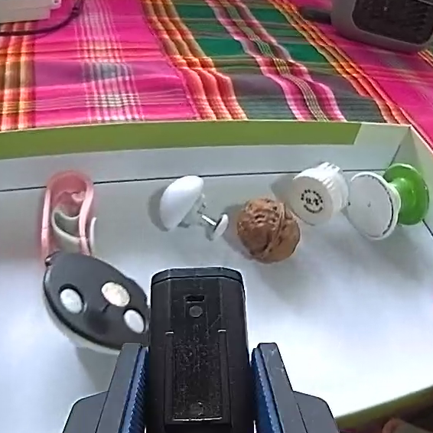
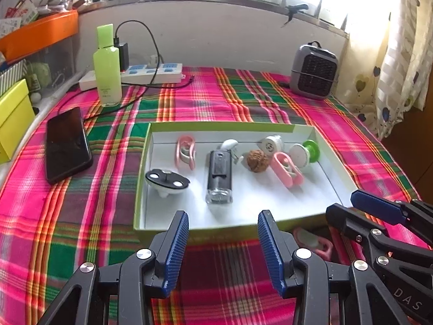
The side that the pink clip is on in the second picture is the right.
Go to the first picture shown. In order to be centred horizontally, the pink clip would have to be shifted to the right.
